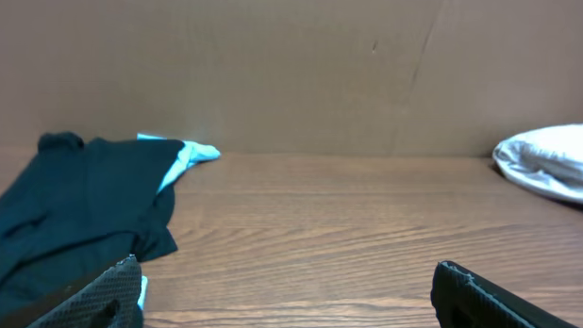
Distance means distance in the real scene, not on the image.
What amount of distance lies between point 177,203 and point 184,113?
0.651 ft

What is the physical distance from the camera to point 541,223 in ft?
1.606

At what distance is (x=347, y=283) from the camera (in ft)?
1.111

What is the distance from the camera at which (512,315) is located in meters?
0.063

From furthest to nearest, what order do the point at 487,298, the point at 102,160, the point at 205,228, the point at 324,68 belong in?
the point at 324,68 > the point at 102,160 > the point at 205,228 > the point at 487,298

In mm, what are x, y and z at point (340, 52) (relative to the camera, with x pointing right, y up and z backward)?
(87, 200, -549)

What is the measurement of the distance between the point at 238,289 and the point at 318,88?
39.4cm

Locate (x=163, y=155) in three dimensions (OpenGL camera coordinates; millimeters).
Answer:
(-215, 15, -513)

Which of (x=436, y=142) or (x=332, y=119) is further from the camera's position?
(x=436, y=142)

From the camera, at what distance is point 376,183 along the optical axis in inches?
22.02

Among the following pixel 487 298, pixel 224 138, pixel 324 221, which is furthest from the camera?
pixel 224 138

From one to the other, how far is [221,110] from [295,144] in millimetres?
165

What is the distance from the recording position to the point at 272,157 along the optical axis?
61.0 cm

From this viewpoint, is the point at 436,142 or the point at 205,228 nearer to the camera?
the point at 205,228

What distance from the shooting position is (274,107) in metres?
0.586

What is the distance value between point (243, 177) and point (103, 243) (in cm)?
26.2

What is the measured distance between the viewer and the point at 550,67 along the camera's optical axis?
64.7 centimetres

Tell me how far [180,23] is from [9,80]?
0.972ft

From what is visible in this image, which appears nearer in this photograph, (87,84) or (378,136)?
(87,84)

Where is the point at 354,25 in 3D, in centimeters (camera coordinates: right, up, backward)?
(10.8, 23.9, -52.8)

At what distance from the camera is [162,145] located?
53.9 centimetres

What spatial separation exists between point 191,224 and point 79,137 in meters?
0.330

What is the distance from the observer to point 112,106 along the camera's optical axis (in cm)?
54.0
